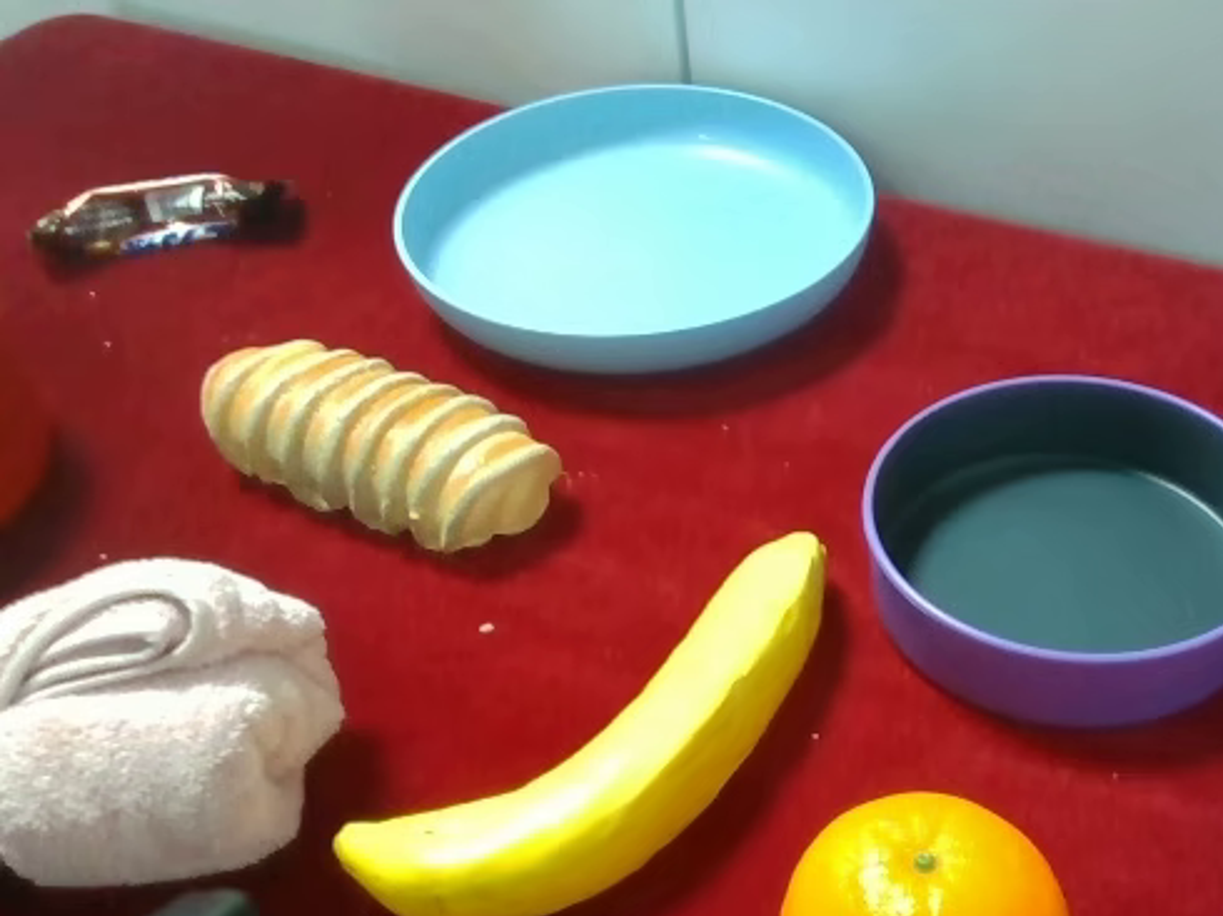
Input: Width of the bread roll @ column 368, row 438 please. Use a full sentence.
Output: In reality, the bread roll @ column 368, row 438 is 5.6 cm wide.
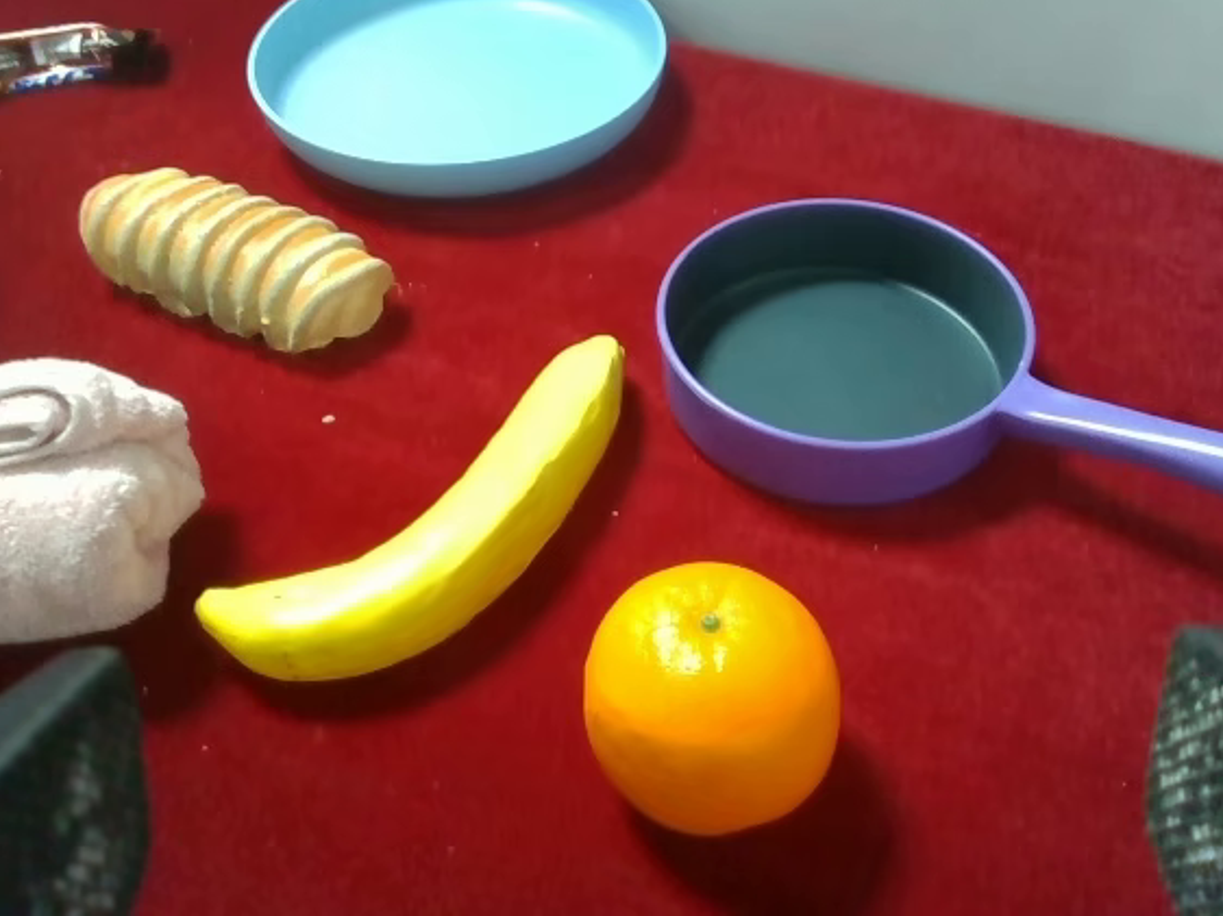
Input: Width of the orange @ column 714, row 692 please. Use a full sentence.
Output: In reality, the orange @ column 714, row 692 is 7.3 cm wide.
